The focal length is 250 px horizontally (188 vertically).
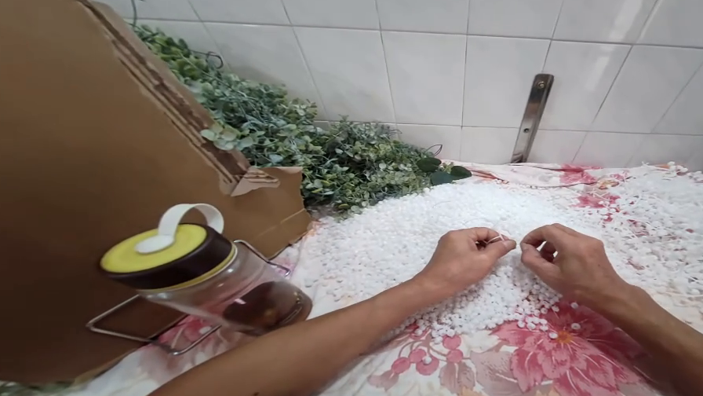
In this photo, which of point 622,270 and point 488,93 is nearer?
point 622,270

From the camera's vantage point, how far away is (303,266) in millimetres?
426

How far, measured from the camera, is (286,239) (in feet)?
1.53

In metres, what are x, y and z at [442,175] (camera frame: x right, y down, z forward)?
(0.178, -0.067, 0.509)

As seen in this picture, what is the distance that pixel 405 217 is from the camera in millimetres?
417

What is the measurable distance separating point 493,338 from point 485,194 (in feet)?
1.01

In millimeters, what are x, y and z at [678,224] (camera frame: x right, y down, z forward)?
(466, 41, 221)

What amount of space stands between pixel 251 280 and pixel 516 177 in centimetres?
51.5

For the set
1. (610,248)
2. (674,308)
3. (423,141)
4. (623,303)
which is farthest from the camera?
(423,141)

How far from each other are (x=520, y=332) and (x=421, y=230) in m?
0.23

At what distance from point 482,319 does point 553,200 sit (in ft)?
1.16

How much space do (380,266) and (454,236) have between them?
14.4 cm

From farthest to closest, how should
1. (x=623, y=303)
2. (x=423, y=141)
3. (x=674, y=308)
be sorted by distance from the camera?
(x=423, y=141)
(x=674, y=308)
(x=623, y=303)

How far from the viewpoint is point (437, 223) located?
0.39 meters

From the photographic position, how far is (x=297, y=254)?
1.486ft

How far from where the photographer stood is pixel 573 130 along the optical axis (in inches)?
18.10

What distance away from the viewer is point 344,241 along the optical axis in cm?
42.6

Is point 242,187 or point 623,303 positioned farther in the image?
point 242,187

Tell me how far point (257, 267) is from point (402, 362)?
0.639 ft

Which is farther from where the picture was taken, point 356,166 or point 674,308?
point 356,166

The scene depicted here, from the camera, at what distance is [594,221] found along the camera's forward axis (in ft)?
1.06

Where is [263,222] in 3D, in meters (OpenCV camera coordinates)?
(-0.108, 0.047, 0.423)

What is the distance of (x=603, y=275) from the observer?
0.562 feet
